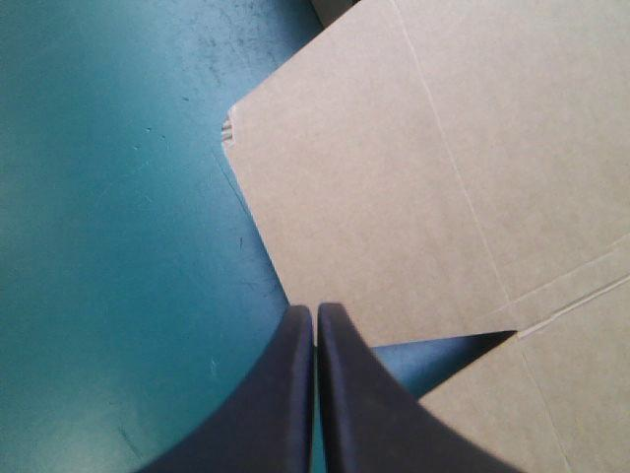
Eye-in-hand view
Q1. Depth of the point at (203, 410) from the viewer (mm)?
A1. 261 mm

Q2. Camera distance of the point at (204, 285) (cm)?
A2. 27.9 cm

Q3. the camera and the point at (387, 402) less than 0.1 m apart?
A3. Yes

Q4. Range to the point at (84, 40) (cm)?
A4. 31.7 cm

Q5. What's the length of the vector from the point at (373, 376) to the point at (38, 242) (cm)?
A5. 25.8 cm

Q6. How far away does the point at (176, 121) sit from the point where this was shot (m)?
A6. 0.305 m

